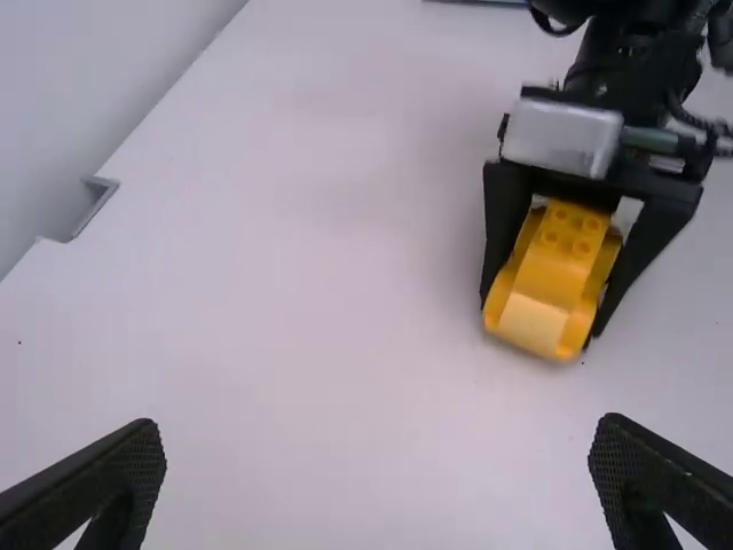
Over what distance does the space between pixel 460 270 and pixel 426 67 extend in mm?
228

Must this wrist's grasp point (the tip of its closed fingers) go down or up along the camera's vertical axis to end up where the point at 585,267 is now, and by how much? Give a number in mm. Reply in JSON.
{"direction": "up", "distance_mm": 40}

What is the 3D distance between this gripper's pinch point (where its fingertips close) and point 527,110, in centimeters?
14.6

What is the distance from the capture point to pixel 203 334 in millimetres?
290

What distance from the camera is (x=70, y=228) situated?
0.35 metres

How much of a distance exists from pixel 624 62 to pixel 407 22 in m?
0.30

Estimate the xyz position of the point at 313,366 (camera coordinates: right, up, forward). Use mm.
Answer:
(-38, -52, 271)

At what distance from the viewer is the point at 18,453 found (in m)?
0.26

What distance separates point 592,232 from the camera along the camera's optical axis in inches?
8.91

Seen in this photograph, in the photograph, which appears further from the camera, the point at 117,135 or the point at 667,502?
the point at 117,135

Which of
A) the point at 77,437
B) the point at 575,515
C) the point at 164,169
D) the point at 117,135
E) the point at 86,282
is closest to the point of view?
the point at 575,515

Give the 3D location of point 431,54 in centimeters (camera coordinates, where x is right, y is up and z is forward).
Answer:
(5.2, 21.6, 42.6)

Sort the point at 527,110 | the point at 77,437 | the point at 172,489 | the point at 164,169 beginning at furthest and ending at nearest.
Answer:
the point at 164,169 → the point at 77,437 → the point at 172,489 → the point at 527,110

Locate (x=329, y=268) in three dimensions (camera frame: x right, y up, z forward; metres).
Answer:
(-0.032, 0.007, 0.307)

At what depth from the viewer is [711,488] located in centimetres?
6.3

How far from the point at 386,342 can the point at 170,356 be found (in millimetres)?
138

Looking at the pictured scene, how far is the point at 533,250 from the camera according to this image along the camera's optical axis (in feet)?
0.76

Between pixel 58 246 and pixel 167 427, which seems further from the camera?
pixel 58 246

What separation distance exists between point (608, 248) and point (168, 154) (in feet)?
1.15

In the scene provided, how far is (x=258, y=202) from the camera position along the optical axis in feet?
1.14

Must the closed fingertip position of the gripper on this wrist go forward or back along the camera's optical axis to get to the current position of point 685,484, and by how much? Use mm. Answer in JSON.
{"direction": "back", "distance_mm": 28}

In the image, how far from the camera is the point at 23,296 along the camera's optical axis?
0.32 meters

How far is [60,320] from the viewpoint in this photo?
0.31 meters

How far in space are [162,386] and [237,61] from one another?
0.34 metres

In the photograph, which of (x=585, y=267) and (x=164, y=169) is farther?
(x=164, y=169)

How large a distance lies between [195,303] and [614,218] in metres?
0.29

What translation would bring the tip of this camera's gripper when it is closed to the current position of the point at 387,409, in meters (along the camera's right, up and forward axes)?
(0.006, -0.039, 0.158)
